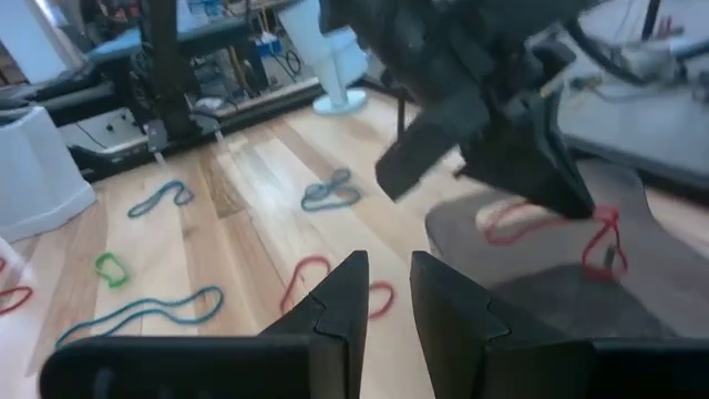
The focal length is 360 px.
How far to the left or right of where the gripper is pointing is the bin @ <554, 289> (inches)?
5.2 in to the right

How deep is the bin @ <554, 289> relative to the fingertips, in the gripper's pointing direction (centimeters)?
Approx. 12.4 cm

